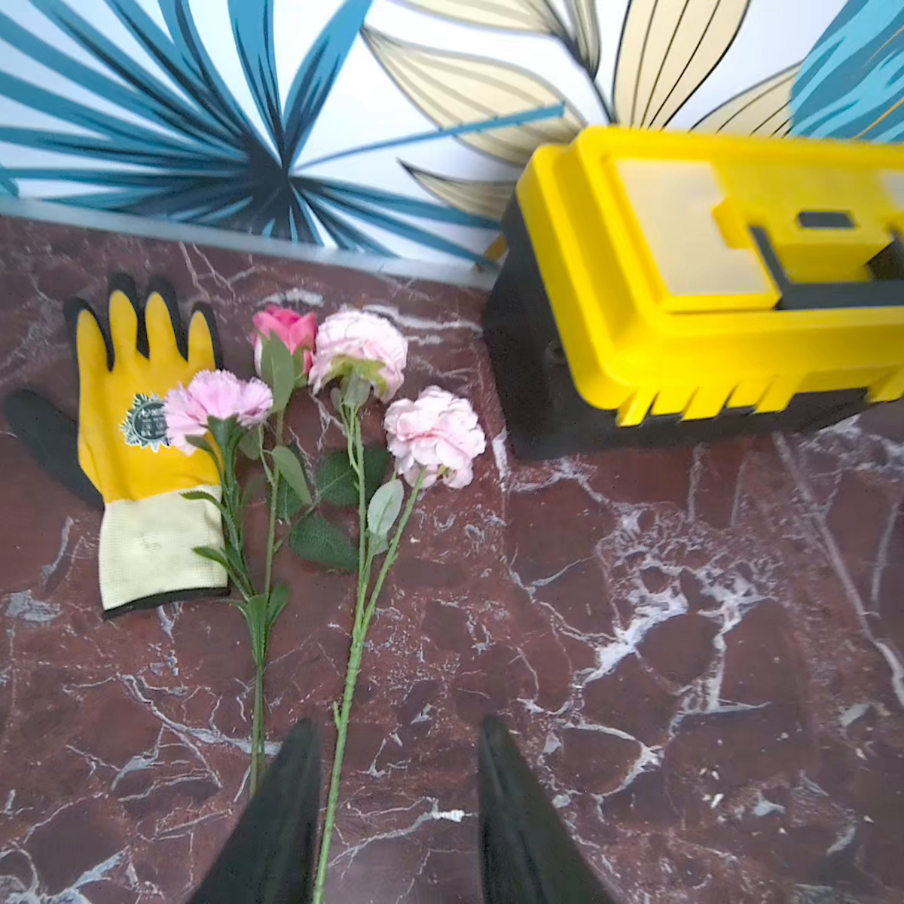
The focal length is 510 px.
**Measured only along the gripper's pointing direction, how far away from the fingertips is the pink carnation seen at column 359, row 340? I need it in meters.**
About 0.30 meters.

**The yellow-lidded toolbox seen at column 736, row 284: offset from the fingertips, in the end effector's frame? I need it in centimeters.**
20 centimeters right, 4 centimeters up, 24 centimeters forward.

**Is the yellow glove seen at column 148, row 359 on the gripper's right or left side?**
Left.

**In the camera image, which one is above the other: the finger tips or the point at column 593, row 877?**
The finger tips.

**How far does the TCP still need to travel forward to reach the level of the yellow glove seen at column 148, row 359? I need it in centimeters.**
About 31 centimeters.

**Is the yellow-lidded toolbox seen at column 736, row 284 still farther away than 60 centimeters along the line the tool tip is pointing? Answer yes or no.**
No.

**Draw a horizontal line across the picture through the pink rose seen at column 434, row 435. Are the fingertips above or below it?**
Below.

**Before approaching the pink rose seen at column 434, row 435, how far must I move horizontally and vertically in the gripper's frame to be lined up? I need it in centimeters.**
3 centimeters right, 7 centimeters down.

